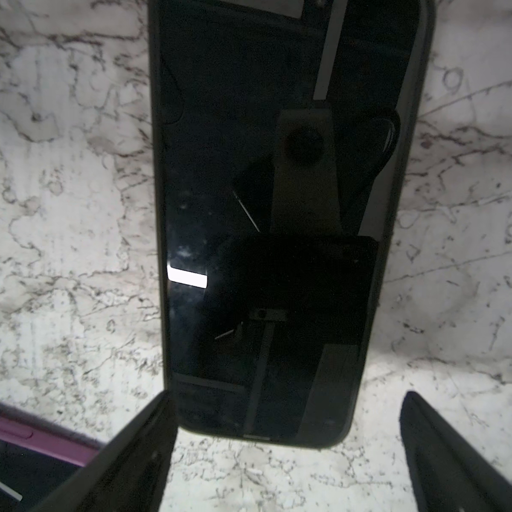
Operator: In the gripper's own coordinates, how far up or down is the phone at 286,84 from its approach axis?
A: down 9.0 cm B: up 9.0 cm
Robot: B
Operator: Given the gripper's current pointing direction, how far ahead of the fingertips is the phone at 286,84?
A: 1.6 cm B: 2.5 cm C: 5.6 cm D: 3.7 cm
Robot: D
